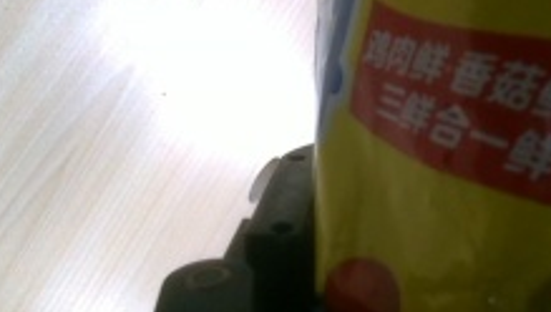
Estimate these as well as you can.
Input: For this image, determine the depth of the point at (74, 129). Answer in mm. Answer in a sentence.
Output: The distance between the lens and the point at (74, 129) is 273 mm.
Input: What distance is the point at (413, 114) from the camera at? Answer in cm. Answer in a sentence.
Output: Along the camera's viewing axis, the point at (413, 114) is 6.0 cm out.
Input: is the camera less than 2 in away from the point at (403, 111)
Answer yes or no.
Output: No
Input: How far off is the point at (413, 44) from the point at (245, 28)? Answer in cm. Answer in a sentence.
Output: A string stretched from the point at (245, 28) to the point at (413, 44) would measure 30.3 cm.
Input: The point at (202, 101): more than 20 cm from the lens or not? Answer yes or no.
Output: Yes
